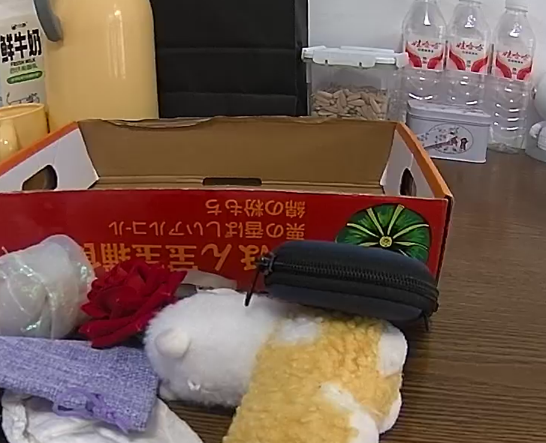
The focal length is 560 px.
[INFO] viewer distance to point x=344, y=3: 30.3 in
[INFO] viewer distance to point x=538, y=416: 9.7 in
[INFO] viewer distance to point x=302, y=31: 28.4 in
[INFO] viewer distance to point x=177, y=88: 29.5 in
